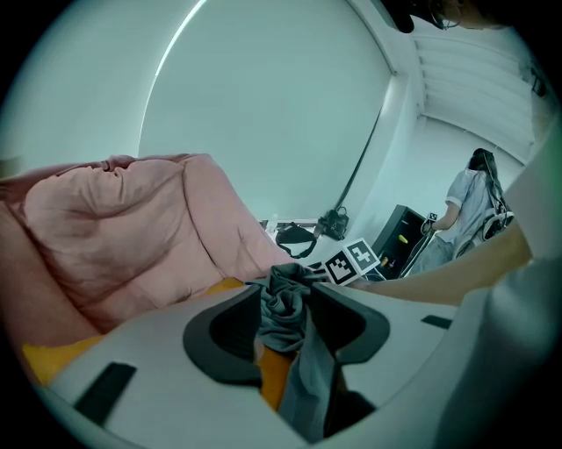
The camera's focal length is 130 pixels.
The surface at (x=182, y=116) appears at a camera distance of 0.382 m.
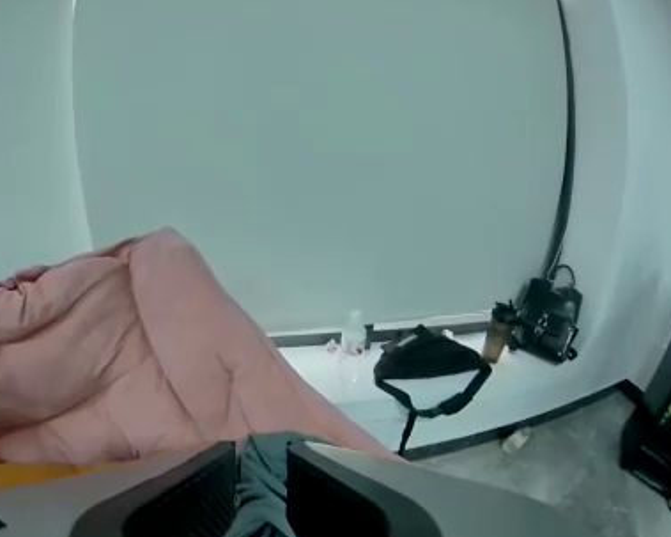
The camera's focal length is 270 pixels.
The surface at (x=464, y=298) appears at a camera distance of 0.996 m.
